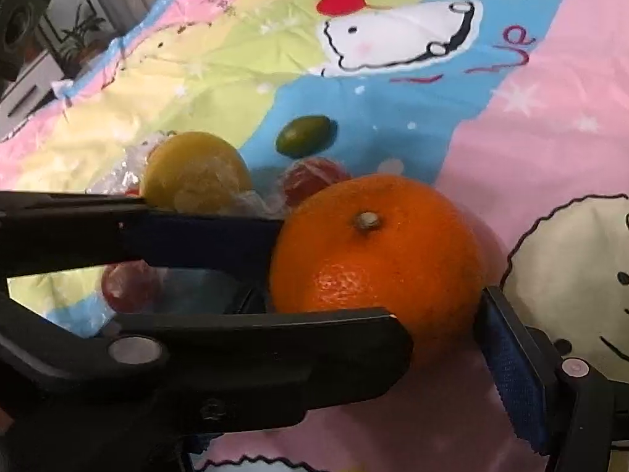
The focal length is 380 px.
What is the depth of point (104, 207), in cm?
10.7
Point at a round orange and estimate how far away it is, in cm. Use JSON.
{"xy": [372, 242], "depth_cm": 9.7}
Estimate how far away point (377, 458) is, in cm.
9.7
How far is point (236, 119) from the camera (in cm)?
23.7
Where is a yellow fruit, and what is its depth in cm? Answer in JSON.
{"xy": [197, 174], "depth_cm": 14.5}
